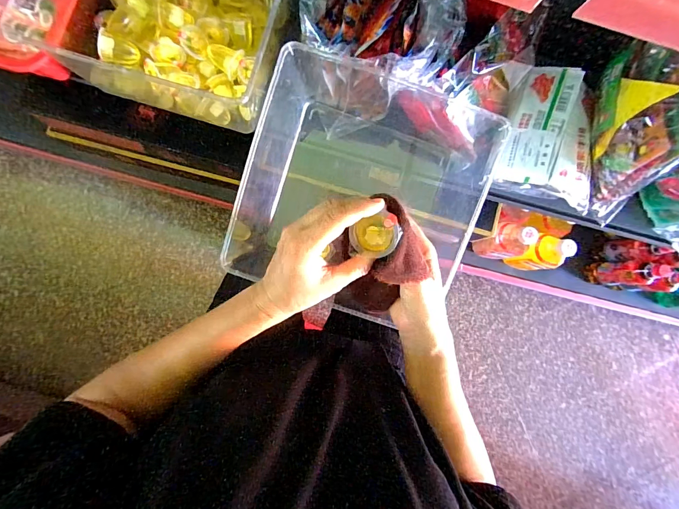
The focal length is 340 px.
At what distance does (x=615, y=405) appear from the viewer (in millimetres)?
1172

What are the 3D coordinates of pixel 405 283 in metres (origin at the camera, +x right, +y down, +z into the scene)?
(0.062, 0.027, 0.319)

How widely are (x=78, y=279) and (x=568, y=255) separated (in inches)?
54.18

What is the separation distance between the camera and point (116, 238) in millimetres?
1064

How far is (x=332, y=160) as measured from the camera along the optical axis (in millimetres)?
580

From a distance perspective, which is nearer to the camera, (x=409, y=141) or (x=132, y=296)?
(x=409, y=141)

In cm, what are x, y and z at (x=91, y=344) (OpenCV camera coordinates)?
(-75.0, 27.3, 103.8)

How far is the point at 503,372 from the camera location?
1.135m

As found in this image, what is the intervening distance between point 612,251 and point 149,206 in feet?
4.465

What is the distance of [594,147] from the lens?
0.538m

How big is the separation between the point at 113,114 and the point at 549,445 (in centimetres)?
160.3

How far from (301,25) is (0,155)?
119.3cm

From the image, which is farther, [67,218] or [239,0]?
[67,218]

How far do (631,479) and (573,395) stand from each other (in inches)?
14.79

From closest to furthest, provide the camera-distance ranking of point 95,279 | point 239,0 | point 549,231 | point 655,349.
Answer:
point 239,0 < point 549,231 < point 95,279 < point 655,349

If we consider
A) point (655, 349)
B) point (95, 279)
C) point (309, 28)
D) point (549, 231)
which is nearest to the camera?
point (309, 28)

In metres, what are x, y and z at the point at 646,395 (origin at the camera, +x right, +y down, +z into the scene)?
(1.061, 0.485, 1.179)

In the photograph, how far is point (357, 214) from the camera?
29.0 cm

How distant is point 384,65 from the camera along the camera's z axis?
449 millimetres

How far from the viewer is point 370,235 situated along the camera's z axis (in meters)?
0.310

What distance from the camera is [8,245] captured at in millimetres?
1062

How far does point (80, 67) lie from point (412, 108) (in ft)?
1.604

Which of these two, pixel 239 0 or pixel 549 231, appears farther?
pixel 549 231
